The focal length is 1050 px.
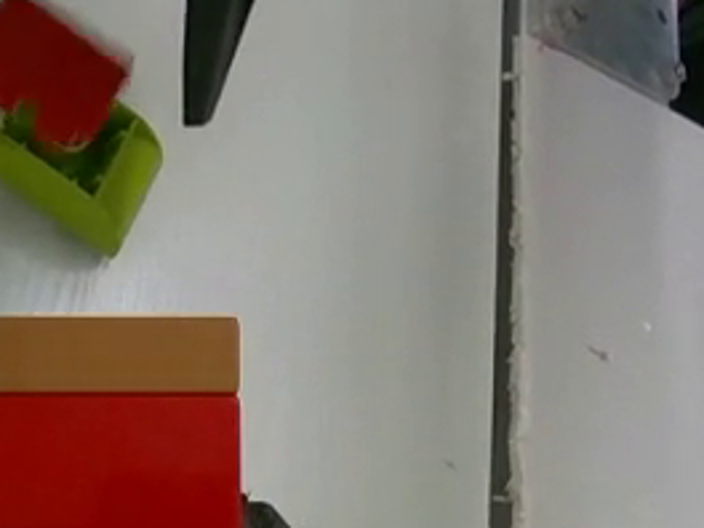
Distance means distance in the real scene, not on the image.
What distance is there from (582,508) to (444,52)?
17.3 cm

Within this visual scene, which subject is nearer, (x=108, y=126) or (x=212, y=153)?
(x=108, y=126)

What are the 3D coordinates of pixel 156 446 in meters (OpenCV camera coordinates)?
(-0.023, 0.022, 0.121)

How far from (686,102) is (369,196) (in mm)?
192

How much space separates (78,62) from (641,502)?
0.902ft

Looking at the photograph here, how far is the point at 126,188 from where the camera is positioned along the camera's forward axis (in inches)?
11.10

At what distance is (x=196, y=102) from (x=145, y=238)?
0.283 feet

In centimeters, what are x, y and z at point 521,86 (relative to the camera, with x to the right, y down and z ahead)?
(6.2, -6.6, 42.5)

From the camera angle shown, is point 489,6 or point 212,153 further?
point 489,6

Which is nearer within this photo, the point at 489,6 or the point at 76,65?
the point at 76,65

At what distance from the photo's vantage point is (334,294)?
0.343 m

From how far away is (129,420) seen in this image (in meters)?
0.121

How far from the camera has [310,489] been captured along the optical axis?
0.314m

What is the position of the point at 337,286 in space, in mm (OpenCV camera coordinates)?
(-6, 8, 344)

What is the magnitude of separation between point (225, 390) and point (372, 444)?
21.5 cm

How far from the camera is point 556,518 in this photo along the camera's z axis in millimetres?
370

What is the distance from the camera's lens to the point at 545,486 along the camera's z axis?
0.371 meters

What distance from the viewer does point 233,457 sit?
0.403ft

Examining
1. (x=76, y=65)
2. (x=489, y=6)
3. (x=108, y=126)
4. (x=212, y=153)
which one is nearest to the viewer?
(x=76, y=65)

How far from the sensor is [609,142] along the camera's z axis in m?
0.449

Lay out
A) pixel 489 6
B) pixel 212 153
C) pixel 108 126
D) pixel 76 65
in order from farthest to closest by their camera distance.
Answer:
pixel 489 6
pixel 212 153
pixel 108 126
pixel 76 65

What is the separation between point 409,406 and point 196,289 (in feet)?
0.282

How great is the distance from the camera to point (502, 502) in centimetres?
36.2
